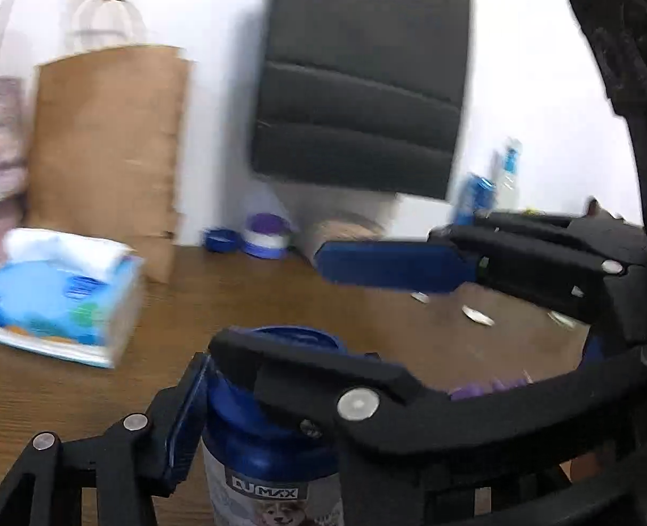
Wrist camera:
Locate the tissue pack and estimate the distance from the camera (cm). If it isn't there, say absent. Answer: (61, 298), 18cm
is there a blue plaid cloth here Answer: No
